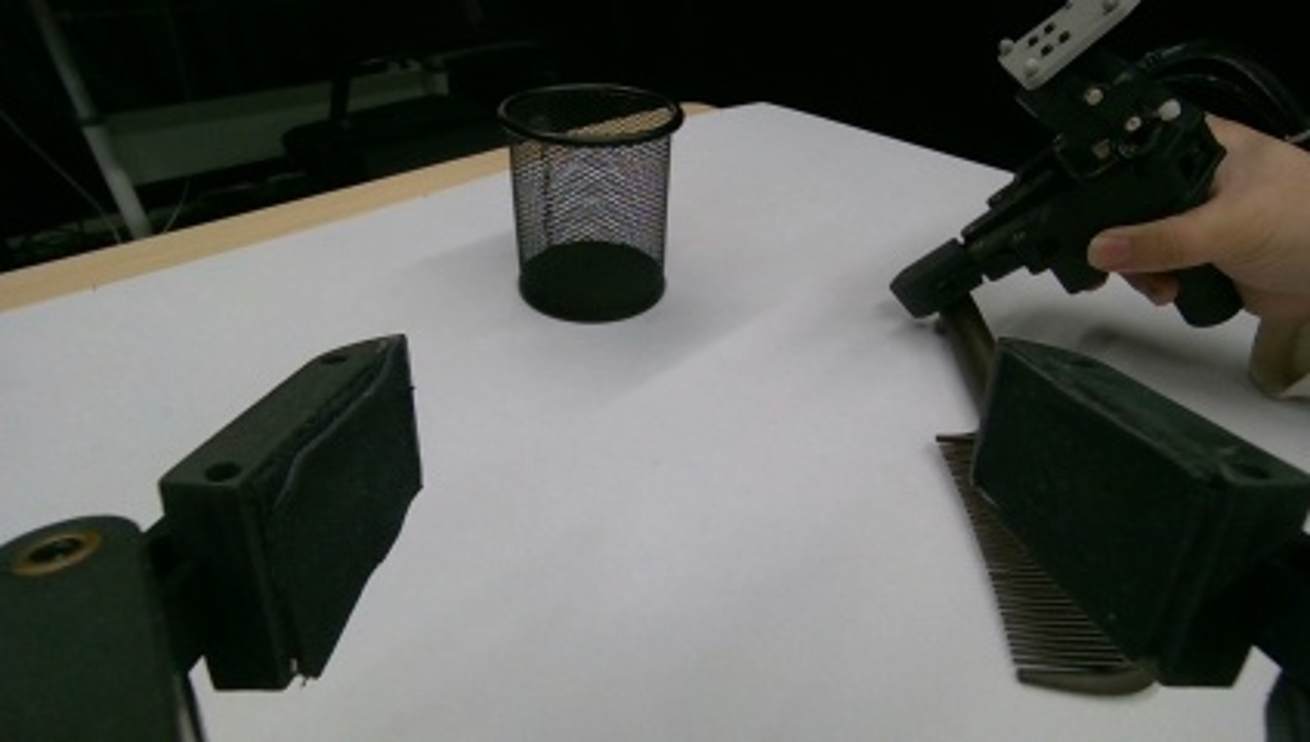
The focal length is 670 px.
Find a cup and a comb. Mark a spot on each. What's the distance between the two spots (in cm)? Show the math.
Cup: pixel (588, 233), depth: about 32.6 cm
Comb: pixel (1067, 656), depth: about 21.4 cm
Difference across the image: about 22.9 cm
Depth difference = 32.6 - 21.4 = 11.2 cm
Distance = sqrt(difference across the image^2 + depth difference^2) = sqrt(22.9^2 + 11.2^2) = 25.5 cm
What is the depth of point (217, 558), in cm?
6.3
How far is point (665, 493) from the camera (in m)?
0.264
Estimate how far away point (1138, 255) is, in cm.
28.1
